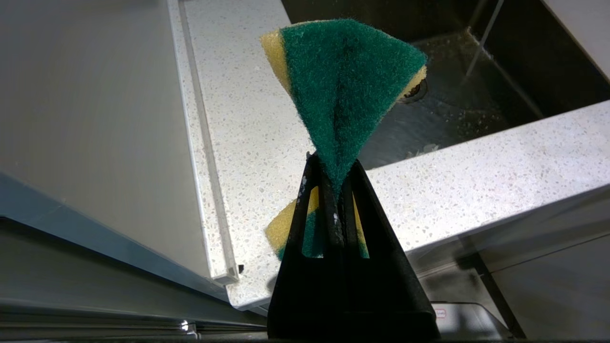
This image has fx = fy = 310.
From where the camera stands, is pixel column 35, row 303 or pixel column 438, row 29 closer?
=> Pixel column 35, row 303
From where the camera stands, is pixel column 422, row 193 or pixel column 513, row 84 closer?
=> Pixel column 422, row 193
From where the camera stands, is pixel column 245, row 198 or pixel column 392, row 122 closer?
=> Pixel column 245, row 198
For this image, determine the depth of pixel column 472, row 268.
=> 1.024 m
